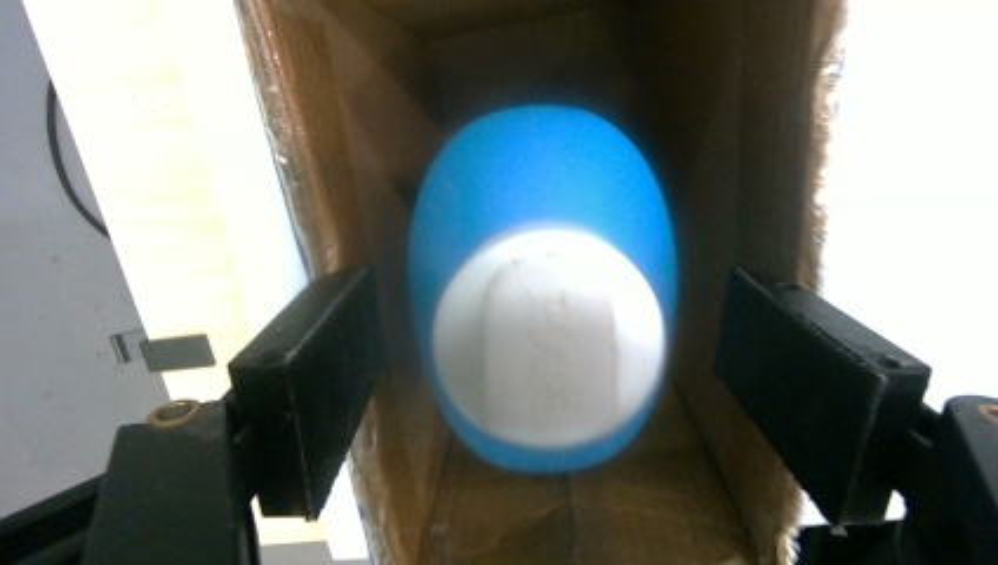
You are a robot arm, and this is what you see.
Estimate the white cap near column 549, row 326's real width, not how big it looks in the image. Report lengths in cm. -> Something like 3.1cm.
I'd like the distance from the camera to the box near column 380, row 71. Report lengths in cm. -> Depth: 15.0cm.
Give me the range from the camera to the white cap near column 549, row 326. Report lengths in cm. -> 6.5cm from the camera.
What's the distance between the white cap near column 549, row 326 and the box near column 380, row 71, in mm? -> Best guess: 117mm.
